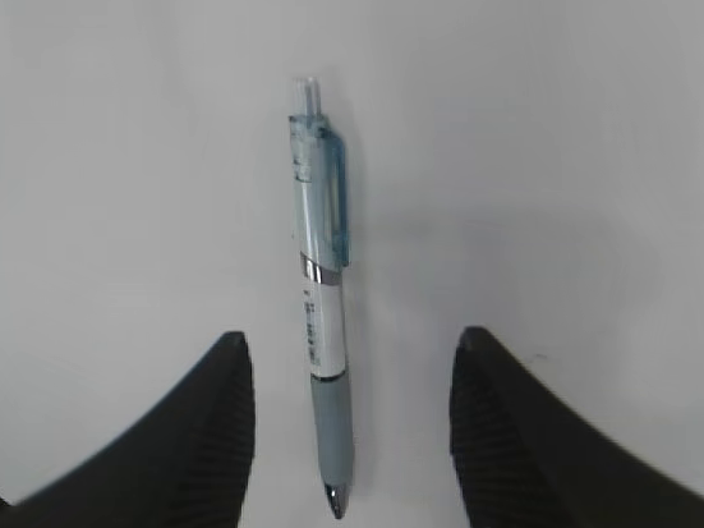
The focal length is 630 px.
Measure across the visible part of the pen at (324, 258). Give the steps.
Real size ~ 14.8 cm
Opposite edges: (312, 79), (342, 515)
Size in the image = sqrt((342 - 312)**2 + (515 - 79)**2) = 437 px
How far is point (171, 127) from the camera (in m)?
0.20
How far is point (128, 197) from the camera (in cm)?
20.9
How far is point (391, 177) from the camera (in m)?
0.19
